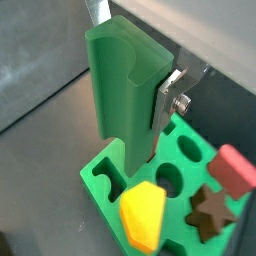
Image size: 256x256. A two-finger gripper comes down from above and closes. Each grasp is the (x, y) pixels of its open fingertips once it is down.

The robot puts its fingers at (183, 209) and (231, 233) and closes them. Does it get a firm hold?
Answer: Yes

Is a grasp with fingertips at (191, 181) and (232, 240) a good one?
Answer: Yes

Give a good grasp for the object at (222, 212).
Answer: [[191, 184], [224, 243]]

